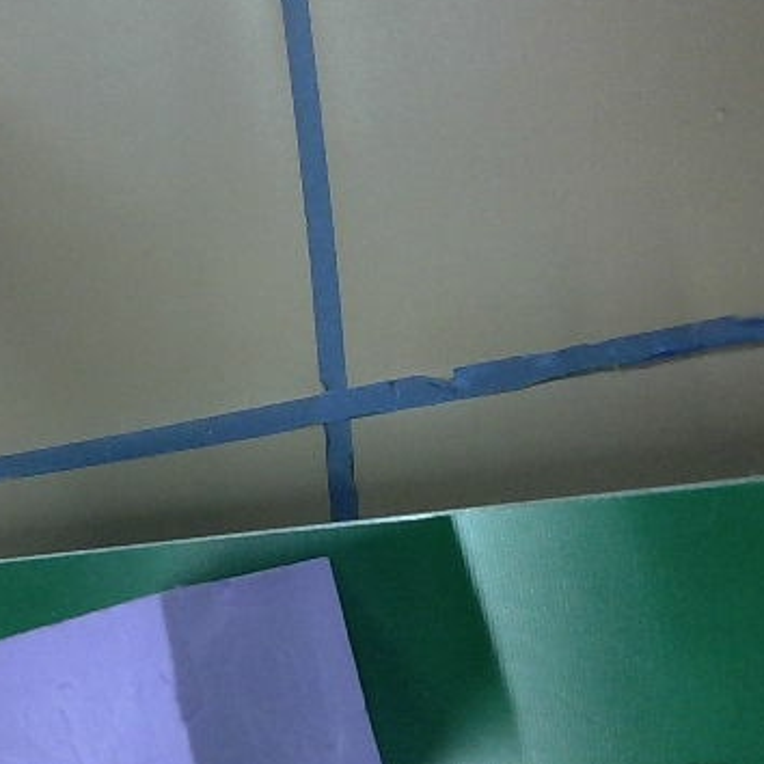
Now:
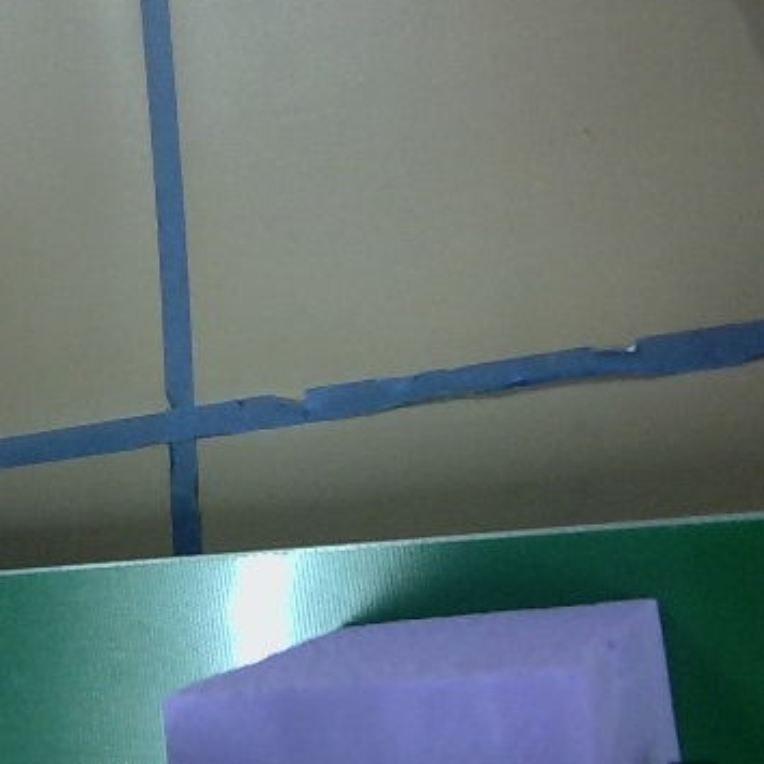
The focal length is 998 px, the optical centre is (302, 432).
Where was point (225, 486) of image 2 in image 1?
[380, 462]
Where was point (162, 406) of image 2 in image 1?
[317, 390]
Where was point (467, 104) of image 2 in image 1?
[602, 90]
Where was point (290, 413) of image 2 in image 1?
[440, 391]
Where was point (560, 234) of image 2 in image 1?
[699, 209]
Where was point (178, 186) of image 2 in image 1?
[324, 184]
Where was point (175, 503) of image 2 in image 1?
[333, 480]
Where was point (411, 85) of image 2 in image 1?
[546, 75]
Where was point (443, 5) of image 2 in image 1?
out of view
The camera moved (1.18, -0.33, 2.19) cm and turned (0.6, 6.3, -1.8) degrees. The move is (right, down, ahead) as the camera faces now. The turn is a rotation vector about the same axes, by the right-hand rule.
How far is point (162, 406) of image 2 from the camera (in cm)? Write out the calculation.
In image 1: (317, 390)
Lens distortion: small
Corrected for the turn = (317, 390) rotated by (-0.6, -6.3, 1.8) degrees = (208, 399)
Disparity in x = 208 - 162 = 46 px
Pixels from centre = 208 - 302 = -94 px
Depth = (focal length * move right - pixels from centre * move ahead) / disparity = (998 * 1.18 - (-94) * 2.19) / 46 = (1177.64 - (-205.86)) / 46 = 1383.5 / 46 = 30.1 cm
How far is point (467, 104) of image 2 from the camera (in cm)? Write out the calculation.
In image 1: (602, 90)
Lens distortion: small
Corrected for the turn = (602, 90) rotated by (-0.6, -6.3, 1.8) degrees = (495, 118)
Disparity in x = 495 - 467 = 28 px
Pixels from centre = 495 - 302 = 193 px
Depth = (focal length * move right - pixels from centre * move ahead) / disparity = (998 * 1.18 - 193 * 2.19) / 28 = (1177.64 - 422.67) / 28 = 754.97 / 28 = 27.0 cm
